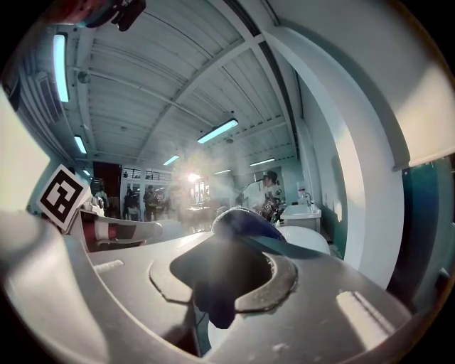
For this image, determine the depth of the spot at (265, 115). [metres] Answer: 2.295 m
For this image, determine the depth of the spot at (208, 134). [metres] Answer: 2.398 m
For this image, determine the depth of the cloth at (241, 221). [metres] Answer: 0.102 m
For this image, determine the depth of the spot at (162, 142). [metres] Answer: 2.854 m
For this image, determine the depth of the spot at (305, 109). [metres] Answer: 1.409 m
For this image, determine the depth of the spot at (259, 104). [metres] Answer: 1.952 m
